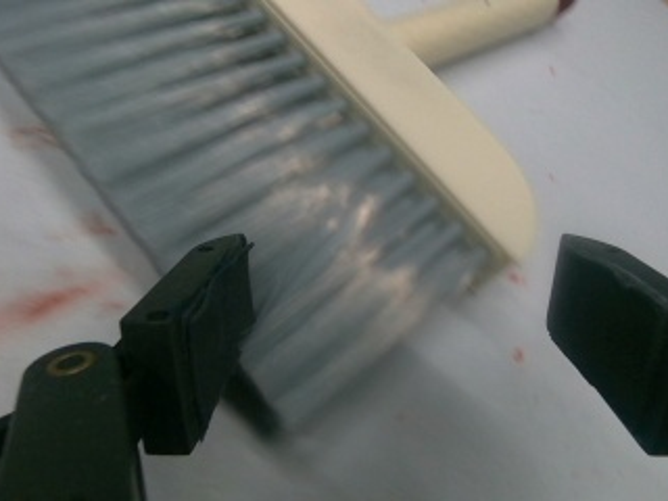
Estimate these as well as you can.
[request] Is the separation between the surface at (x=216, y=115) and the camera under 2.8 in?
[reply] No
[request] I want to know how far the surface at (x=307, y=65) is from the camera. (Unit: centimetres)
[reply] 13.6 cm
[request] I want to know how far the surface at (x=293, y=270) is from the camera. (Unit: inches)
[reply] 4.5 in
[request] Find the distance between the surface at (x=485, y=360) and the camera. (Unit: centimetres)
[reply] 12.5 cm
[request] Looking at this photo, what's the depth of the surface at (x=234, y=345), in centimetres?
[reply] 8.4 cm
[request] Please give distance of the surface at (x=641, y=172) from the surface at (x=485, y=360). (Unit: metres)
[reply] 0.136 m
